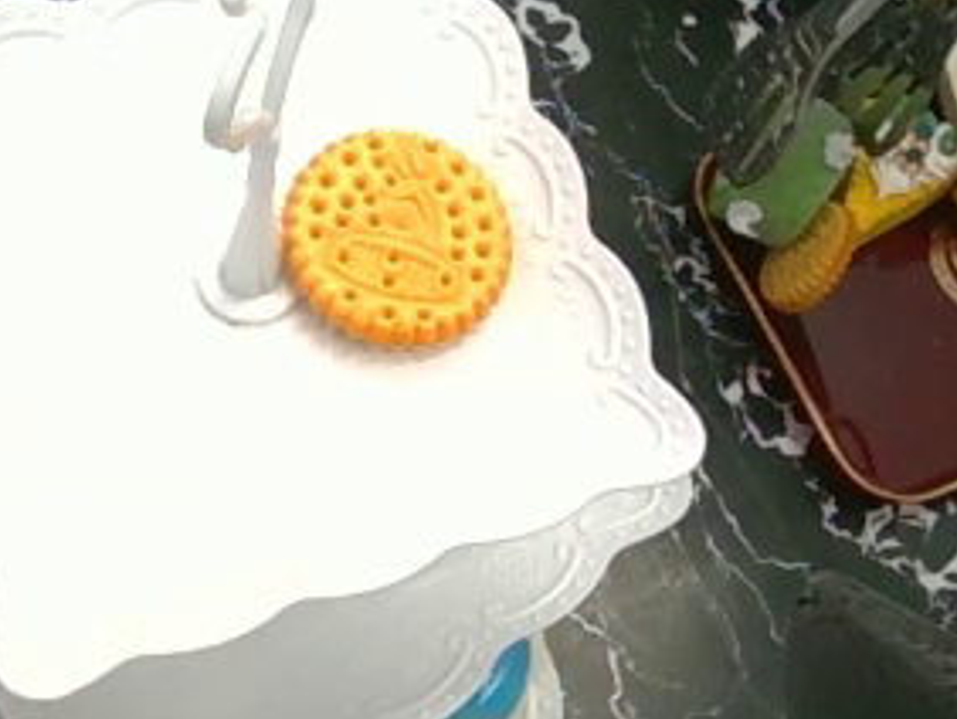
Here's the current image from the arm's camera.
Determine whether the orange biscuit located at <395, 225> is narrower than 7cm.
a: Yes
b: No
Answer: a
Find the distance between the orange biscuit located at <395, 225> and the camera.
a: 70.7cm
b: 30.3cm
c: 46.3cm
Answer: b
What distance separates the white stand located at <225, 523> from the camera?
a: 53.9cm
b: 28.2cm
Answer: b
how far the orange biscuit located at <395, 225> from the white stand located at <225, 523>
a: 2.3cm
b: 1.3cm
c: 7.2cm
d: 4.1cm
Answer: c
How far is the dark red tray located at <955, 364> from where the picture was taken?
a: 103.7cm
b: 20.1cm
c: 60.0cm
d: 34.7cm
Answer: c
